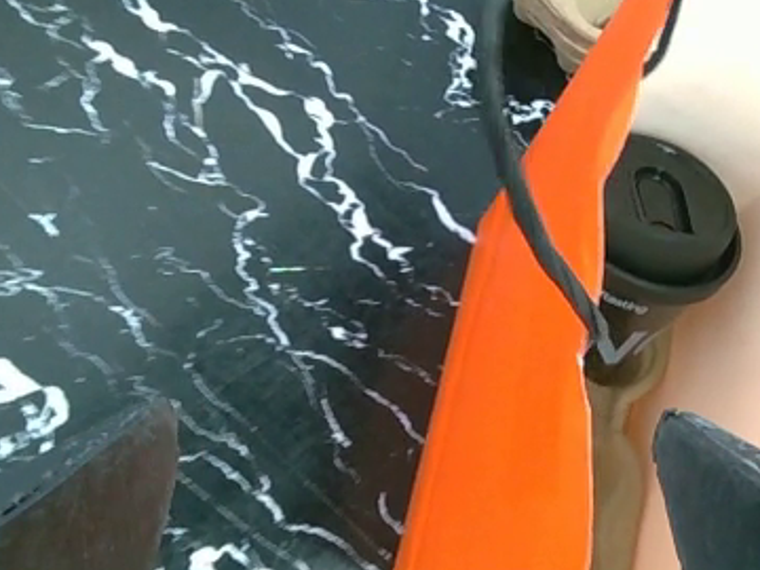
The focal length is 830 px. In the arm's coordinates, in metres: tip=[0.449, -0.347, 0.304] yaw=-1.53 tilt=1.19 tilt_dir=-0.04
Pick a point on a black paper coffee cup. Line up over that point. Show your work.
Black paper coffee cup: at (674, 245)
Going straight down, the gripper lands at: (315, 530)
Offset right in the image ≈ 0.126 m
Offset up in the image ≈ 0.103 m
Image right, in the arm's axes = (cos(yaw), sin(yaw)) = (cos(-1.53), sin(-1.53)) = (0.041, -0.999)
Image up, in the arm's axes = (-sin(yaw), cos(yaw)) = (0.999, 0.041)
Move = offset right × image right + offset up × image up = 0.126 × (0.041, -0.999) + 0.103 × (0.999, 0.041) = (0.108, -0.122) m
Target = tip + move = (0.449, -0.347) + (0.108, -0.122) = (0.557, -0.469) m
Distance to move = √(0.108² + (-0.122)²) = 0.163 m
Already lined up (within 0.02 m)? 0.163 ≥ 0.02, so no
